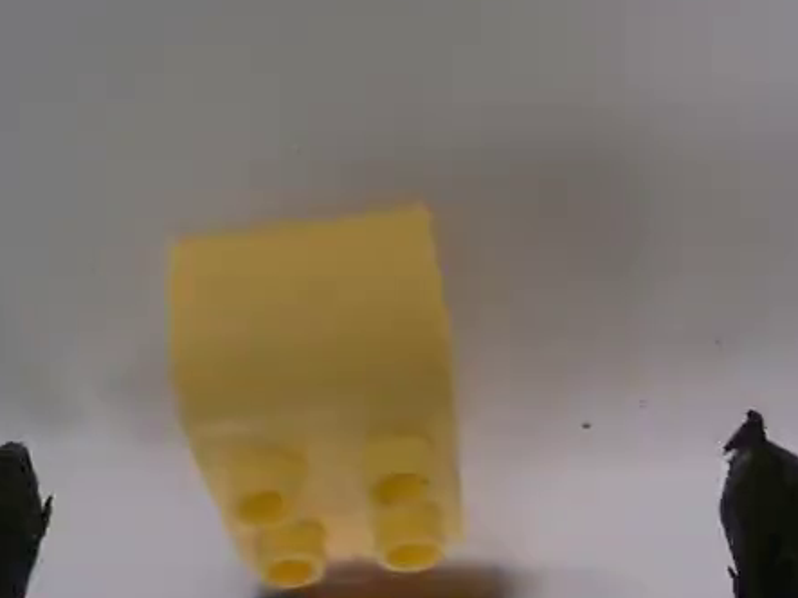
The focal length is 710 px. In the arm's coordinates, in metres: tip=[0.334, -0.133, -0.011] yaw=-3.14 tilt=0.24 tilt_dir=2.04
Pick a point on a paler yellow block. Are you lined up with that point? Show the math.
Paler yellow block: at (316, 370)
Going straight down, the gripper lands at: (384, 480)
Gap right in the picture ≈ -0.008 m
Gap up in the picture ≈ 0.022 m
Picture right, in the arm's axes = (cos(yaw), sin(yaw)) = (cos(-3.14), sin(-3.14)) = (-1.000, -0.002)
Picture up, in the arm's axes = (-sin(yaw), cos(yaw)) = (0.002, -1.000)
Move = gap right · picture right + gap up · picture up = -0.008 · (-1.000, -0.002) + 0.022 · (0.002, -1.000) = (0.008, -0.022) m
Target = tip + move = (0.334, -0.133) + (0.008, -0.022) = (0.342, -0.155) m
Length of the move = √(0.008² + (-0.022)²) = 0.023 m
Lined up (within 0.02 m)? 0.023 ≥ 0.02, so no
